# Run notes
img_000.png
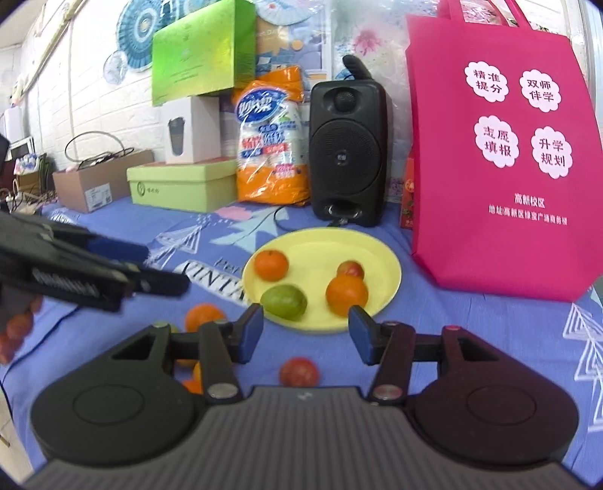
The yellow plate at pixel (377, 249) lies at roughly 359 mm from the camera.
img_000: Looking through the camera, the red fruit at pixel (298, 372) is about 197 mm away.
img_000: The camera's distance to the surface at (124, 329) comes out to 256 mm.
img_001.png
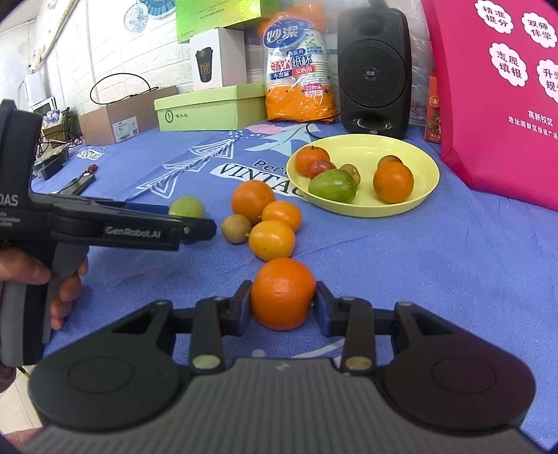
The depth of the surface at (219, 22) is 445 mm.
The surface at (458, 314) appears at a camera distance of 136 mm.
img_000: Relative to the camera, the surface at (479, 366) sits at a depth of 58 mm.
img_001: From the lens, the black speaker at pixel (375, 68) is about 343 mm away.
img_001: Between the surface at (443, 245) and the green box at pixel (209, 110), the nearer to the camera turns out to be the surface at (443, 245).
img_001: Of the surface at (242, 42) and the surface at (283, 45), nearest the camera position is the surface at (283, 45).
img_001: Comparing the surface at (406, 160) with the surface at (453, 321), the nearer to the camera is the surface at (453, 321).
